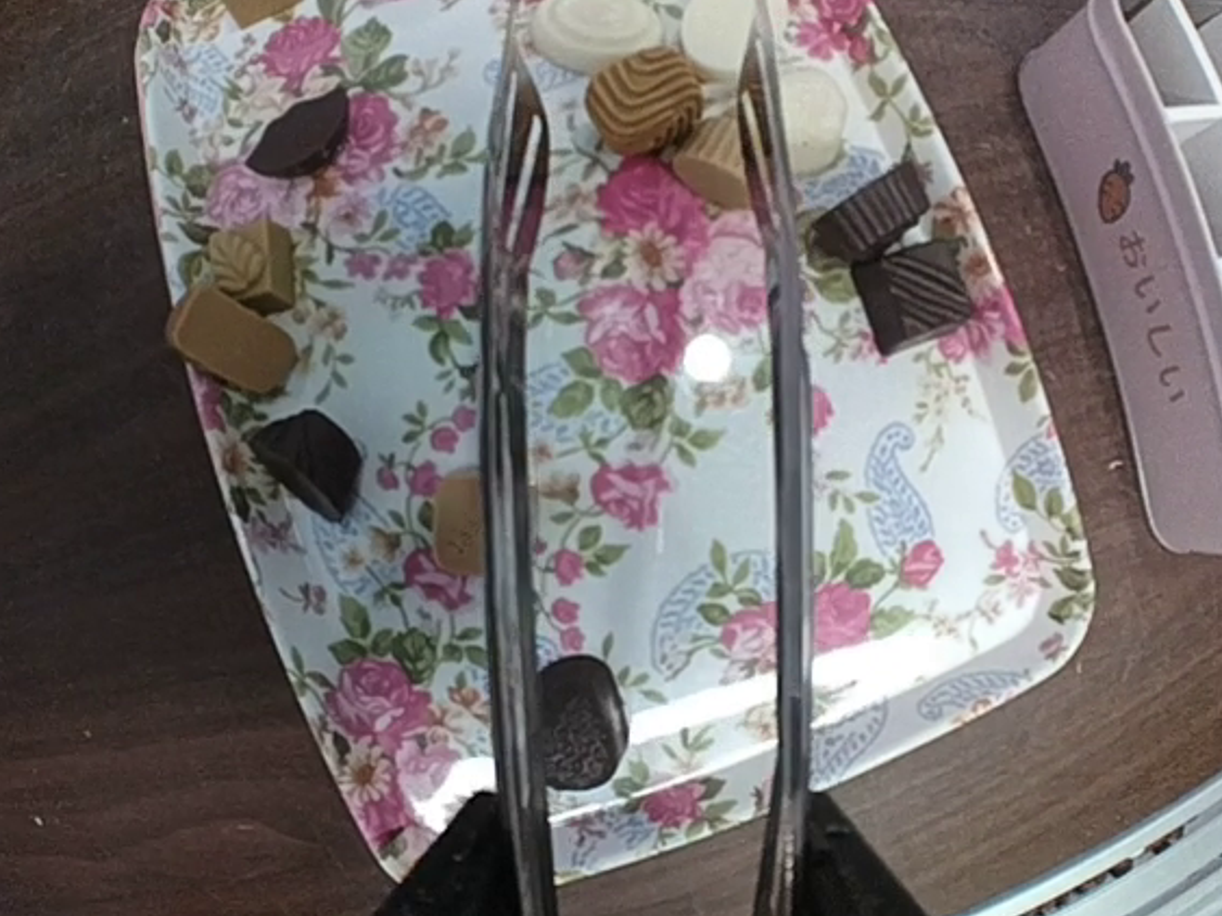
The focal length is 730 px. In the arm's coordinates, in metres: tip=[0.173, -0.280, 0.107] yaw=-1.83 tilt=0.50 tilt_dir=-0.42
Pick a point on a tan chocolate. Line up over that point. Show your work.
Tan chocolate: pixel (220, 335)
Spot straight below the gripper: (619, 676)
Gap right in the picture ≈ -0.100 m
Gap up in the picture ≈ 0.084 m
Picture right, in the arm's axes = (cos(yaw), sin(yaw)) = (cos(-1.83), sin(-1.83)) = (-0.256, -0.967)
Picture up, in the arm's axes = (-sin(yaw), cos(yaw)) = (0.967, -0.256)
Move = gap right · picture right + gap up · picture up = -0.100 · (-0.256, -0.967) + 0.084 · (0.967, -0.256) = (0.107, 0.075) m
New position = tip + move = (0.173, -0.280) + (0.107, 0.075) = (0.280, -0.205) m
Length of the move = √(0.107² + 0.075²) = 0.131 m
Already lined up (within 0.02 m)? 0.131 ≥ 0.02, so no
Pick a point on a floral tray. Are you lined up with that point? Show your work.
Floral tray: pixel (953, 567)
Spot straight below the gripper: (619, 676)
Gap right in the picture ≈ 0.094 m
Gap up in the picture ≈ 0.026 m
Picture right, in the arm's axes = (cos(yaw), sin(yaw)) = (cos(-1.83), sin(-1.83)) = (-0.256, -0.967)
Picture up, in the arm's axes = (-sin(yaw), cos(yaw)) = (0.967, -0.256)
Move = gap right · picture right + gap up · picture up = 0.094 · (-0.256, -0.967) + 0.026 · (0.967, -0.256) = (0.001, -0.098) m
New position = tip + move = (0.173, -0.280) + (0.001, -0.098) = (0.174, -0.378) m
Length of the move = √(0.001² + (-0.098)²) = 0.098 m
Lined up (within 0.02 m)? 0.098 ≥ 0.02, so no
